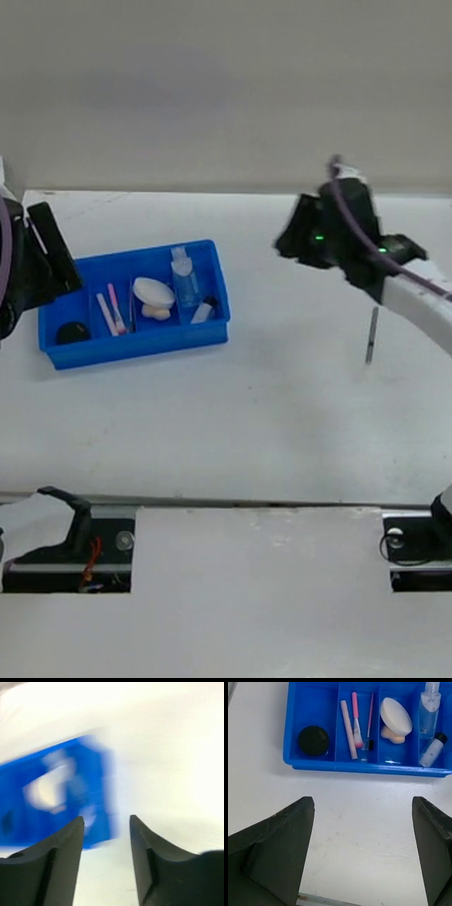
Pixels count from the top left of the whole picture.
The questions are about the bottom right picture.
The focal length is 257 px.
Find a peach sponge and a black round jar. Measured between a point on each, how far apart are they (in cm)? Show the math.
Peach sponge: at (389, 734), depth ~ 53.5 cm
Black round jar: at (313, 740), depth ~ 50.9 cm
Difference across the image ~ 15.3 cm
Depth difference = 53.5 - 50.9 = 2.6 cm
Straight-line distance = sqrt(difference across the image**2 + depth difference**2) = sqrt(15.3**2 + 2.6**2) = 15.5 cm
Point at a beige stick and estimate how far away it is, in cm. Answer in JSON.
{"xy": [348, 729], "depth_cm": 54.6}
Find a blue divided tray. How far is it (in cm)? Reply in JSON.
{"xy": [313, 703], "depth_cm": 55.0}
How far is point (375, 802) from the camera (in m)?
0.546
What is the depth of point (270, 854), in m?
0.088
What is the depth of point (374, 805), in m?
0.545
